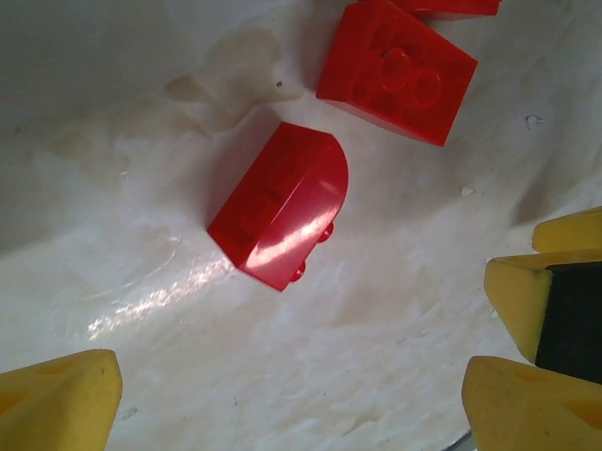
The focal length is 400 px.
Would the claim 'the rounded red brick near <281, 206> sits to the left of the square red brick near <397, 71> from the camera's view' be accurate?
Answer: Yes
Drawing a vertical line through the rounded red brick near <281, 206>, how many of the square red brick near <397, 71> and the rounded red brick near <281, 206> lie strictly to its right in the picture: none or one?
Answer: One
